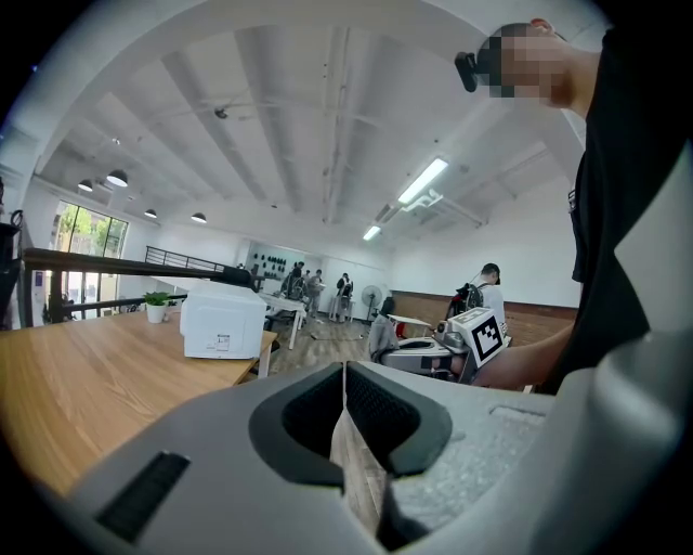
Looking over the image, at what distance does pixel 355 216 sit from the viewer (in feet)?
16.482

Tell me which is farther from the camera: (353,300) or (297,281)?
(353,300)

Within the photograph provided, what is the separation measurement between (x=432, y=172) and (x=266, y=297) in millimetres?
2985

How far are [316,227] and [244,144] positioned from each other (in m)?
3.423

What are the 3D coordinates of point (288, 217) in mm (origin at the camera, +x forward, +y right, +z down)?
(5570, -2063, -2214)

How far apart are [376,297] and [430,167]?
4.497m

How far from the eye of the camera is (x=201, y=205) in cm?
497.4

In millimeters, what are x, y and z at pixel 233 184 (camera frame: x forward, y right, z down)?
(4406, -3742, -3125)

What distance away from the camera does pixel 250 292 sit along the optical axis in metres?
0.844

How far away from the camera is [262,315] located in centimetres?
62.3

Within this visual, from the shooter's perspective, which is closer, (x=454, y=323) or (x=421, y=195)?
(x=454, y=323)

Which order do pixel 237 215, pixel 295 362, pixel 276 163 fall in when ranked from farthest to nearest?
1. pixel 237 215
2. pixel 276 163
3. pixel 295 362

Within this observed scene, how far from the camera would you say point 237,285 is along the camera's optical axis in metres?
1.623

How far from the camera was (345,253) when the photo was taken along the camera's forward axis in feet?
18.863

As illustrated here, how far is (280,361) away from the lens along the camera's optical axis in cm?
198.4

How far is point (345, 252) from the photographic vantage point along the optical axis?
5.750m

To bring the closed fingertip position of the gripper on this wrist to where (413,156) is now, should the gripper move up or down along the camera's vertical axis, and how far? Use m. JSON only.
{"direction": "up", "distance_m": 2.068}

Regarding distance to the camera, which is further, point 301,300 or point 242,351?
point 301,300

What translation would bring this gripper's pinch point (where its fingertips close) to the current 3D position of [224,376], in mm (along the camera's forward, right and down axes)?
(335, -431, 293)

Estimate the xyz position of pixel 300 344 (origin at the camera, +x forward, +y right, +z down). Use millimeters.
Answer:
(2778, -809, 1192)

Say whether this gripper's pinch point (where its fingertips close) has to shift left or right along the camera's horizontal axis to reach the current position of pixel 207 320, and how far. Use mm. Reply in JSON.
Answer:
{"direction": "left", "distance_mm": 510}

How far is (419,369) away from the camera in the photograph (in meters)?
0.223

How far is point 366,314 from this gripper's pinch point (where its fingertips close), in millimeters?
5791

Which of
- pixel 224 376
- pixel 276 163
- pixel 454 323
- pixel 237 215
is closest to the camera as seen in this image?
pixel 454 323

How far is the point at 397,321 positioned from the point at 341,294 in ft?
7.346

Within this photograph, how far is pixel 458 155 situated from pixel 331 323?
480.9 cm

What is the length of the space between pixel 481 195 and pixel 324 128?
2995 mm
